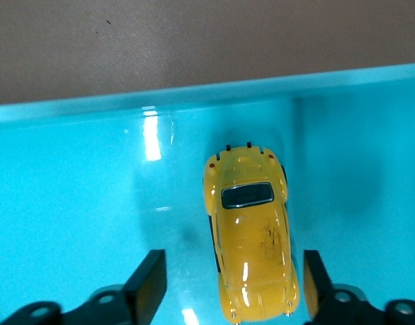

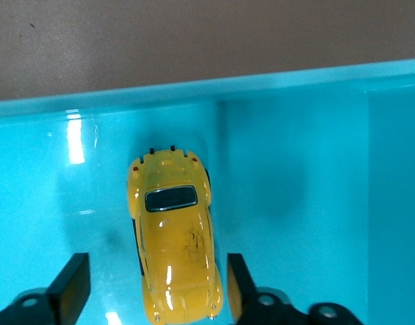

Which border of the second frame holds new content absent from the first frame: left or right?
right
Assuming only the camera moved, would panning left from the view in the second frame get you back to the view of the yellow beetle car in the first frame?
yes
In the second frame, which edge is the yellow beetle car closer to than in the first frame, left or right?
left
